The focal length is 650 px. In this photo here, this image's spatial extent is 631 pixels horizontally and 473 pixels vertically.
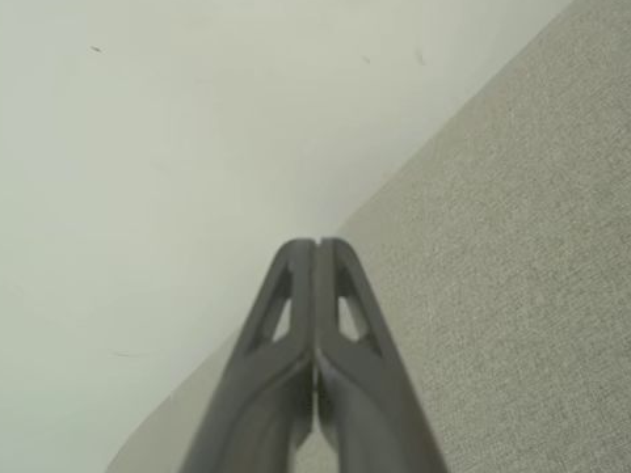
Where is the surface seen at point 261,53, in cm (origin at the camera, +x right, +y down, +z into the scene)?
(-5.0, -16.8, 59.3)

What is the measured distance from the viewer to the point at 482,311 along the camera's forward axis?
320 millimetres

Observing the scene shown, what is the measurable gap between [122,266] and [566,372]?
57.4 cm

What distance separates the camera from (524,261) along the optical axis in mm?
312

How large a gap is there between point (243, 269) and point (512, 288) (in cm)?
44.9

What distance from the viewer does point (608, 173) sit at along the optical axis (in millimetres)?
297

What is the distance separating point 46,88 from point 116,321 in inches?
11.27

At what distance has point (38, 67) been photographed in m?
0.615

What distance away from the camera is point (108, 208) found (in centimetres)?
69.2

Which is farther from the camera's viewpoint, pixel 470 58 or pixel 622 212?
pixel 470 58

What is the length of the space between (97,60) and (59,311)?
0.317m

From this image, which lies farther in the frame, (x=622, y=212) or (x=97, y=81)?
(x=97, y=81)

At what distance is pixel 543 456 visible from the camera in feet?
0.784

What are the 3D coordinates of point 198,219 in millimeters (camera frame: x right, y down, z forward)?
(-125, -18, 690)

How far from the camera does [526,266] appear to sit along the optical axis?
310mm

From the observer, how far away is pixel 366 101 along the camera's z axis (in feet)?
2.001

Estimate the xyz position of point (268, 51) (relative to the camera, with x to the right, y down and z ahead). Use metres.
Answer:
(-0.044, -0.169, 0.591)

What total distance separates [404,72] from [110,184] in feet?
1.050

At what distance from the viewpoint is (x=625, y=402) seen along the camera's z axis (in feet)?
0.728

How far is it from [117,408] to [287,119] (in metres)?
0.469

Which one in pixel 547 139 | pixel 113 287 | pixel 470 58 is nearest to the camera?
pixel 547 139

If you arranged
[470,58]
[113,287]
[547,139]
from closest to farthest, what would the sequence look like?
1. [547,139]
2. [470,58]
3. [113,287]

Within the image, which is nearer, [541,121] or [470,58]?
[541,121]
